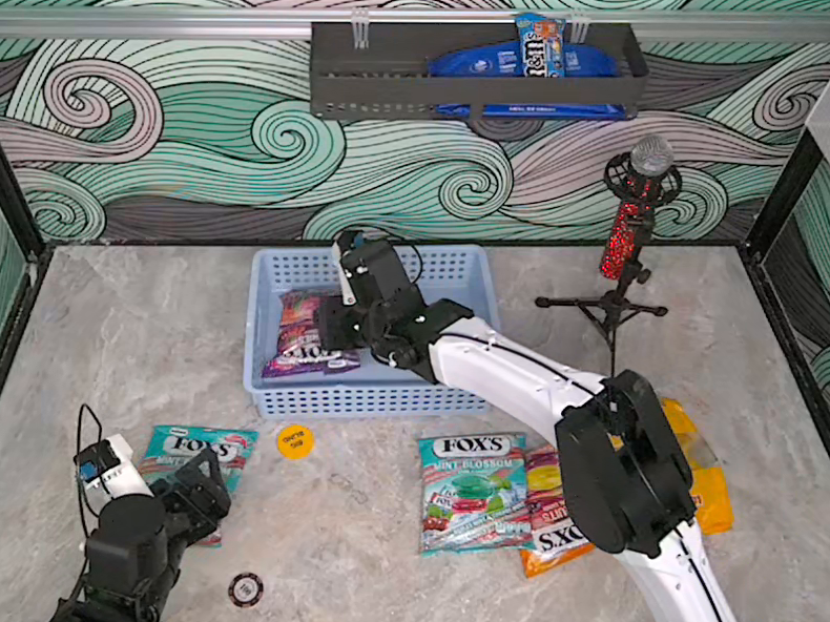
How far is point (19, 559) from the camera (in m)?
0.903
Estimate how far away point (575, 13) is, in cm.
96.5
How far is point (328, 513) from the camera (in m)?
0.940
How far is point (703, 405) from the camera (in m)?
1.042
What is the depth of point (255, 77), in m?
1.060
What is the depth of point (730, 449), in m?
0.999
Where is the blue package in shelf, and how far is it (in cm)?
(492, 59), 94.4 cm
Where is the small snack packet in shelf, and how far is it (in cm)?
(542, 37), 92.8 cm
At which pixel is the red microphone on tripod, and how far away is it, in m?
(639, 181), 0.977 m
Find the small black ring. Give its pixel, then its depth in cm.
(245, 589), 87.5 cm
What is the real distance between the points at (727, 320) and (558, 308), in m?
0.256
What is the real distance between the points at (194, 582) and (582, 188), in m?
0.808
